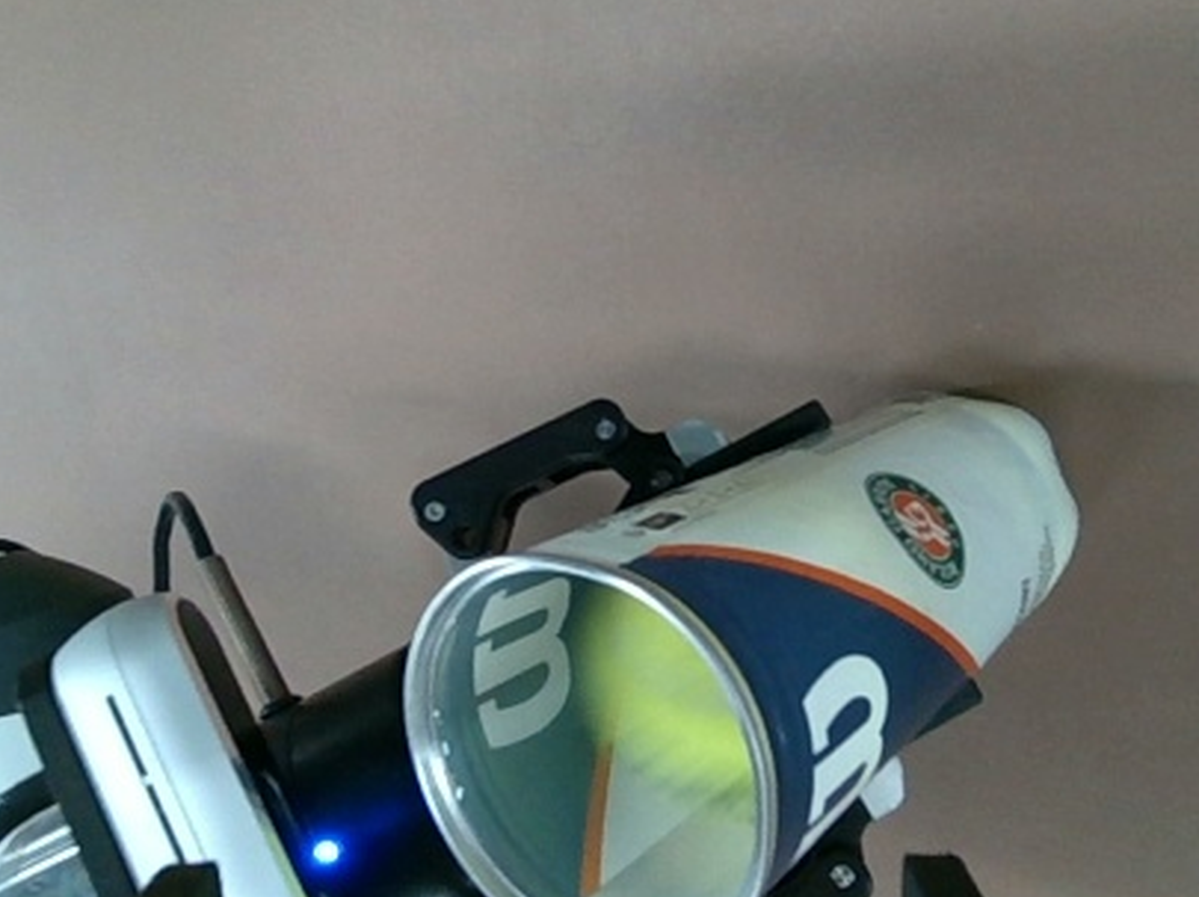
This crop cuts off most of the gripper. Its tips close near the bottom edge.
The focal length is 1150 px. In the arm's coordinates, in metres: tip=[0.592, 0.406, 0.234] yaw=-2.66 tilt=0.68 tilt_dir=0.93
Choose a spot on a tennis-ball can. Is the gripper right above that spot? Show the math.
Tennis-ball can: pixel (655, 694)
Going straight down, the gripper lands at: (1016, 452)
Gap right in the picture ≈ -0.024 m
Gap up in the picture ≈ -0.011 m
Picture right, in the arm's axes = (cos(yaw), sin(yaw)) = (cos(-2.66), sin(-2.66)) = (-0.886, -0.463)
Picture up, in the arm's axes = (-sin(yaw), cos(yaw)) = (0.463, -0.886)
Move = gap right * picture right + gap up * picture up = -0.024 * (-0.886, -0.463) + (-0.011) * (0.463, -0.886) = (0.016, 0.021) m
Target = tip + move = (0.592, 0.406) + (0.016, 0.021) = (0.608, 0.427) m
Length of the move = sqrt(0.016^2 + 0.021^2) = 0.026 m
Lined up (within 0.02 m)? 0.026 >= 0.02, so no
